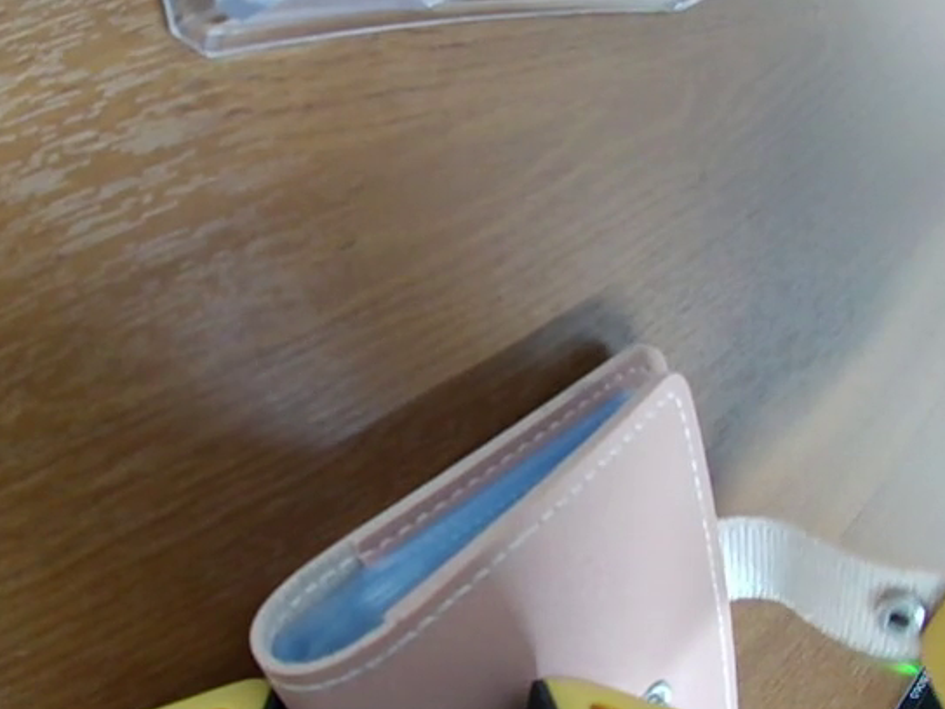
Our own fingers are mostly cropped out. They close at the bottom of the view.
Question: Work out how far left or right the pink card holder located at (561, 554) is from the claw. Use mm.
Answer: Right by 16 millimetres

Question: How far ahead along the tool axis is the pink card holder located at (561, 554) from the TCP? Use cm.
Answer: Around 0.9 centimetres

